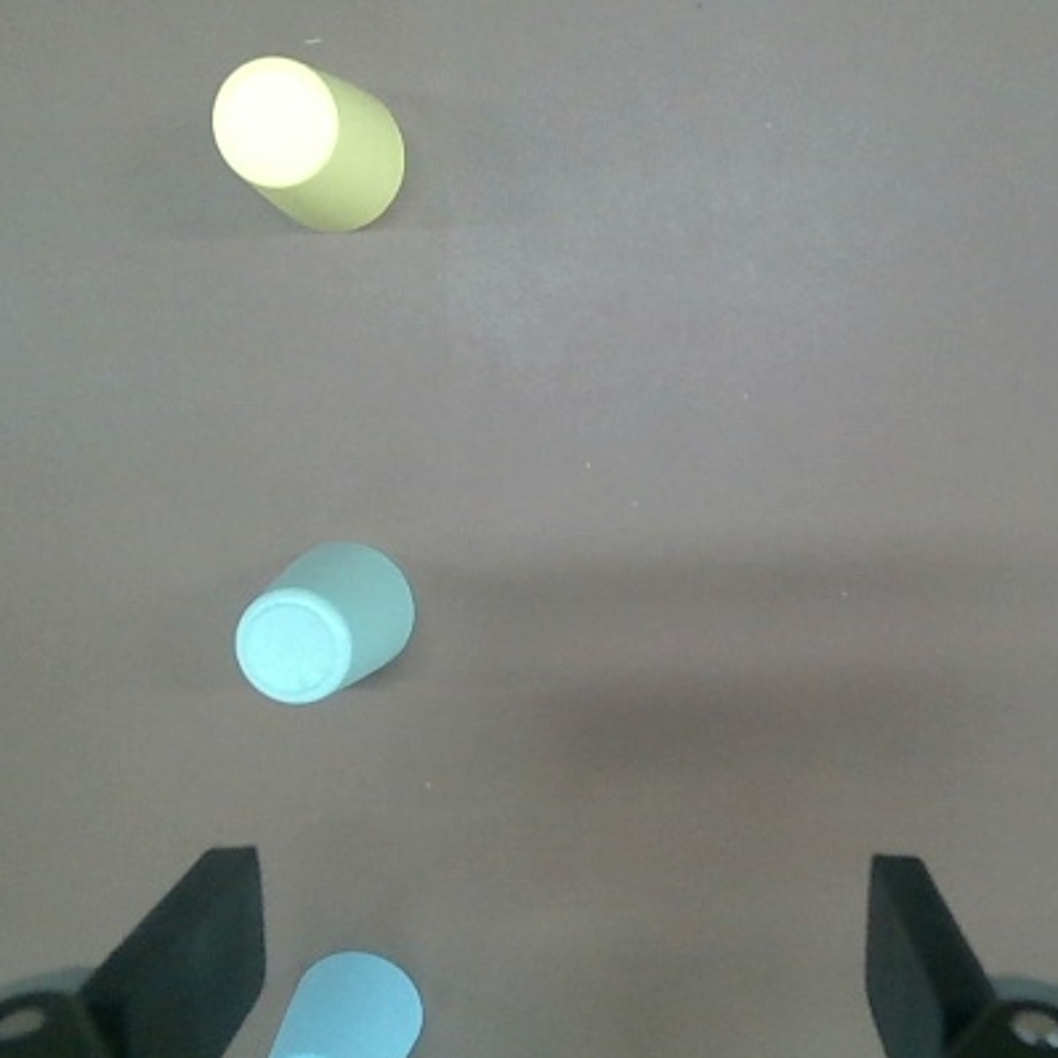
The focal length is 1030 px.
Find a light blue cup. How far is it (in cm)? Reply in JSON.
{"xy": [333, 618], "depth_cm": 48.4}
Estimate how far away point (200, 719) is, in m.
0.58
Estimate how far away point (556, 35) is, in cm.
52.6
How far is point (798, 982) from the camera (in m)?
0.59
